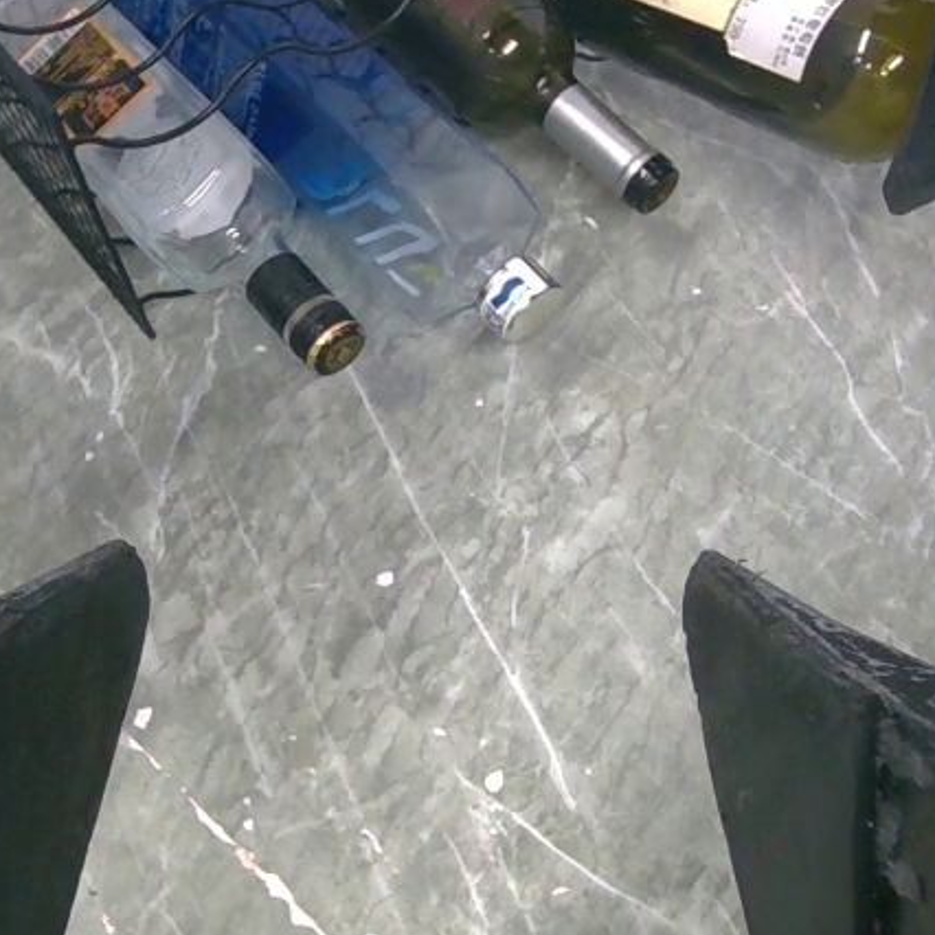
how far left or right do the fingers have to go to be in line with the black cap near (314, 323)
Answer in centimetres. left: 5.2 centimetres
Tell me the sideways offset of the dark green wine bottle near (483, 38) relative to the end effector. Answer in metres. right: 0.018 metres
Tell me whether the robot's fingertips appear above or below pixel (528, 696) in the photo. above
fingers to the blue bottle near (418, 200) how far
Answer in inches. around 11.1 inches
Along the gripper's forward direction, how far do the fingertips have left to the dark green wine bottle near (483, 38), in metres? around 0.375 metres
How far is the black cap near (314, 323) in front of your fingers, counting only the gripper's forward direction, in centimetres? around 20.4 centimetres
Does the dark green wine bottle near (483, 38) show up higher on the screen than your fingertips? yes
